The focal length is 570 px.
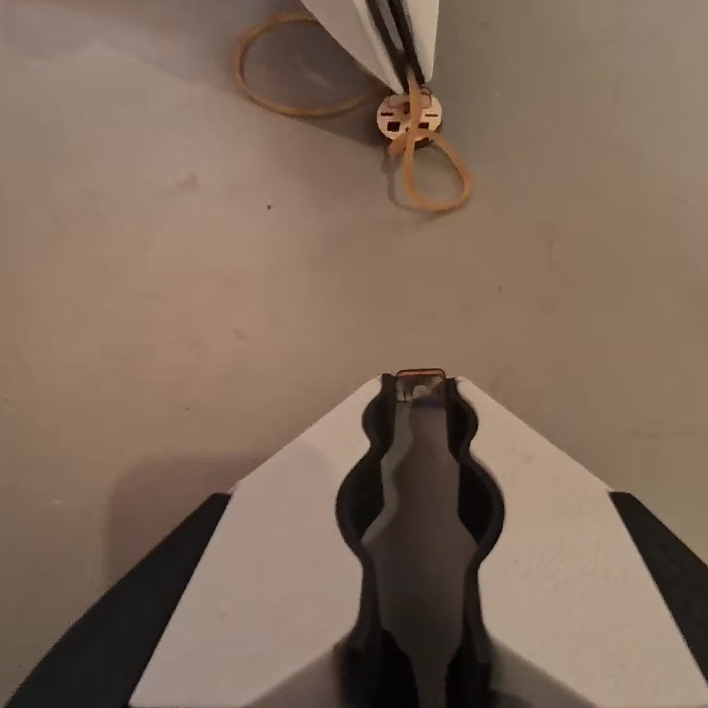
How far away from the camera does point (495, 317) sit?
0.163 m

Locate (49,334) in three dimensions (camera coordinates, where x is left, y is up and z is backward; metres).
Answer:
(0.088, 0.003, -0.185)

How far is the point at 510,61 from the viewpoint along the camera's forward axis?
0.202 meters

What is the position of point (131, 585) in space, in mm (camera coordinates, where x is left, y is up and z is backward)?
(30, -33, -79)

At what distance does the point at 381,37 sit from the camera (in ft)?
0.536

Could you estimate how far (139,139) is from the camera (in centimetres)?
21.2

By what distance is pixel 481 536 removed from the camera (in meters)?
0.099

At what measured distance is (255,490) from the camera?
9.6cm

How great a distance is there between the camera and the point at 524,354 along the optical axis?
0.157m

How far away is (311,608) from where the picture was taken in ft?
0.236

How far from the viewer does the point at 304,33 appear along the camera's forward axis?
8.71 inches
